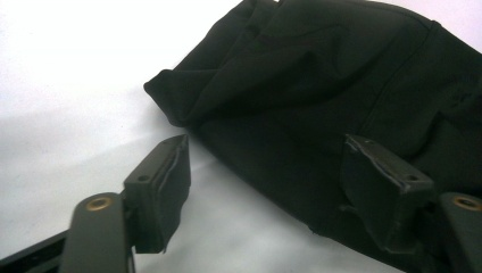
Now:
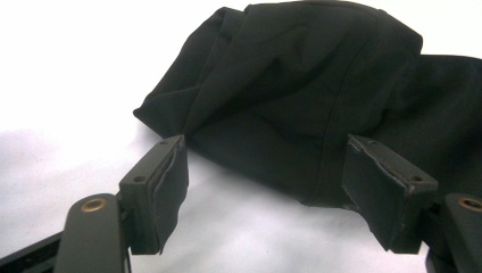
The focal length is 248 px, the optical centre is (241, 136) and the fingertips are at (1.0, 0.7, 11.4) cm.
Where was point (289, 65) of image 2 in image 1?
[320, 67]
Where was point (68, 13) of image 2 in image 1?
out of view
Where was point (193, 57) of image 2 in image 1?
[216, 45]
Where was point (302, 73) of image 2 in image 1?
[335, 79]
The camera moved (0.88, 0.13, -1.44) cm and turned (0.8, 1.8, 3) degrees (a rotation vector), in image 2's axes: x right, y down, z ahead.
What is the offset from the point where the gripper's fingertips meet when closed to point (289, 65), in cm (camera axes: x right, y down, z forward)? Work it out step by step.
In image 1: (320, 67)
Lens distortion: small
Without the rotation = (320, 67) rotated by (-0.8, -1.8, -3) degrees = (308, 68)
Shift in x = 308 − 289 = 19 px
Pixels from centre = 308 − 241 = 67 px
Depth = (focal length × move right − pixels from centre × move ahead) ÷ shift = (248 × 0.88 − 67 × (-1.44)) ÷ 19 = (218.24 − (-96.48)) ÷ 19 = 314.72 ÷ 19 = 16.6 cm
Right of the camera = (x − centre x) × depth ÷ focal length = (289 − 241) × 16.6 ÷ 248 = 3.2 cm
Down from the camera = (y − centre y) × depth ÷ focal length = (65 − 136) × 16.6 ÷ 248 = -4.8 cm
From the fingertips = (right, down, depth) − fingertips = (3.2, -4.8, 16.6) − (1.0, 0.7, 11.4) = (2.2, -5.5, 5.2) cm
Would closing now pinch that exact spot? no
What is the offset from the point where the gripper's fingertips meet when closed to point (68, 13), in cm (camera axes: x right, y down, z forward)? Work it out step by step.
In image 1: out of view, so can't triangulate
Depth by eye ≈ 18.5 cm
Right of the camera ≈ -13.0 cm
Down from the camera ≈ -9.4 cm
From the fingertips = (right, down, depth) − fingertips = (-13.0, -9.4, 18.5) − (1.0, 0.7, 11.4) = (-14.0, -10.1, 7.1) cm
Would closing now pinch that exact spot? no
